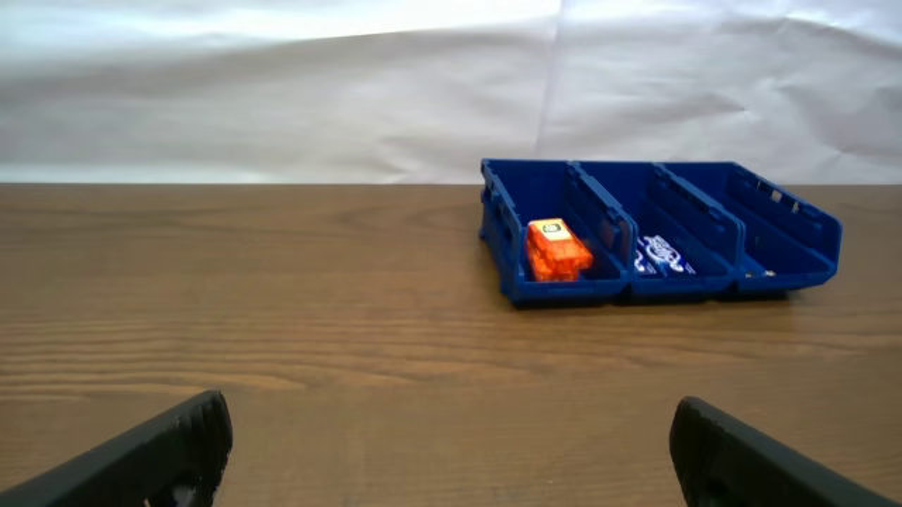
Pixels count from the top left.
Sideways distance, fingertips to the orange candy?
Options: 8.3 cm left | 8.3 cm right
8.3 cm right

From this vantage point, how far off is the orange candy?
Options: 39.8 cm | 21.0 cm
39.8 cm

